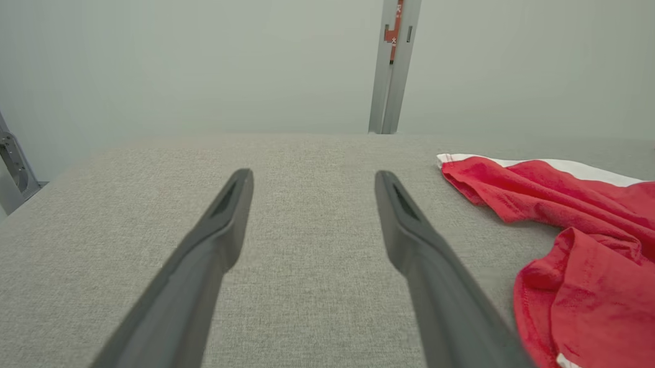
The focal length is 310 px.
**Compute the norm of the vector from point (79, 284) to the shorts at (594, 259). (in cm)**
Approximately 39.1 cm

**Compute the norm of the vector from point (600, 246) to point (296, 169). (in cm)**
Approximately 28.4 cm

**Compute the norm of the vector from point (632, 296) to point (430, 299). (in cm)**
Approximately 25.0 cm

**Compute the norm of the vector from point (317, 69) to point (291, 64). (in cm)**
Approximately 6.4 cm

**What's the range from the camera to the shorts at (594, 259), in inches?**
Approximately 9.2 in

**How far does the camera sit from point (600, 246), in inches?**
Approximately 9.5 in

